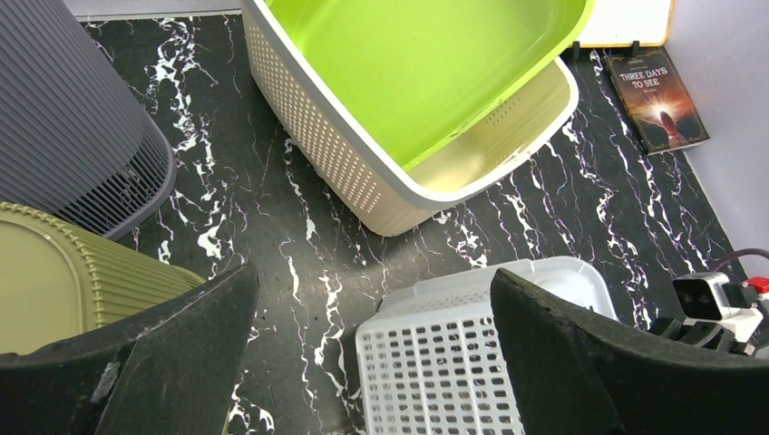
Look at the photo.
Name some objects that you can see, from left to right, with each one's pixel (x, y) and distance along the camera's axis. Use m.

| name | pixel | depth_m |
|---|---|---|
| olive green basket | [62, 280] | 0.184 |
| gray plastic basket | [77, 147] | 0.325 |
| white plastic basket | [390, 200] | 0.409 |
| green plastic tray | [415, 75] | 0.508 |
| book | [652, 91] | 0.749 |

